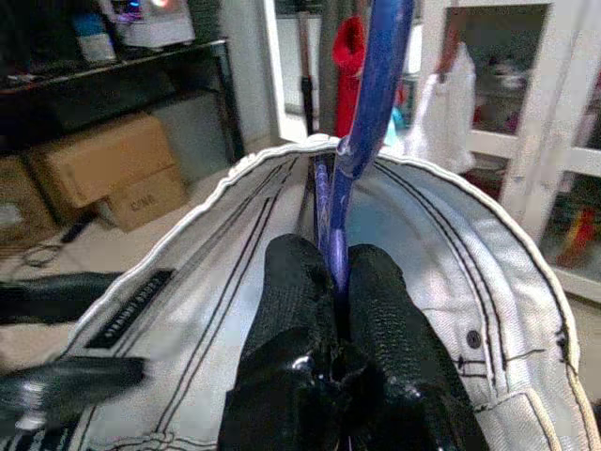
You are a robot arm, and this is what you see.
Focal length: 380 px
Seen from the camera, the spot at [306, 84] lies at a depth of 79.5 cm.
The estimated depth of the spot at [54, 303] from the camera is 16.6 cm.
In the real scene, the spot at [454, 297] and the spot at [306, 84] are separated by 73.7 cm, point to point.
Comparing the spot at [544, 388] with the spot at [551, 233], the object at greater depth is the spot at [551, 233].
